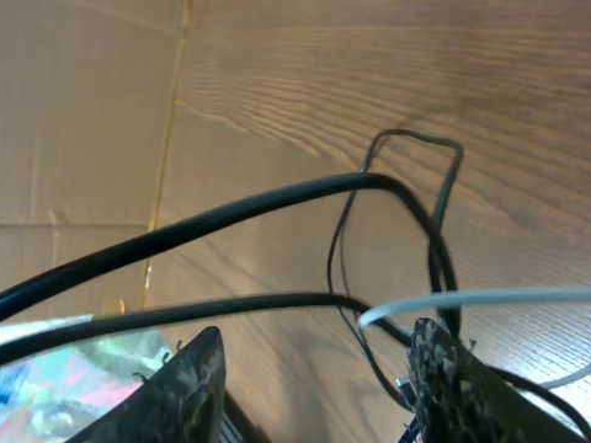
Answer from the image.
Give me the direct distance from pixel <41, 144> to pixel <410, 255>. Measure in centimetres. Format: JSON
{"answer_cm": 65.4}
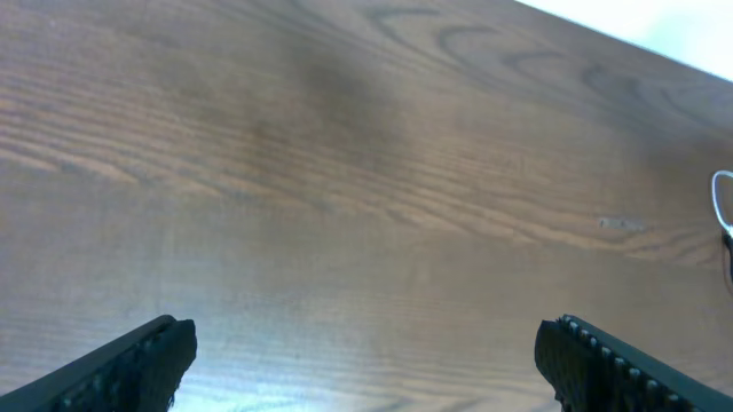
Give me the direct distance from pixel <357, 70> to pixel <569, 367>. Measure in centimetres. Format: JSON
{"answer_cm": 39.8}
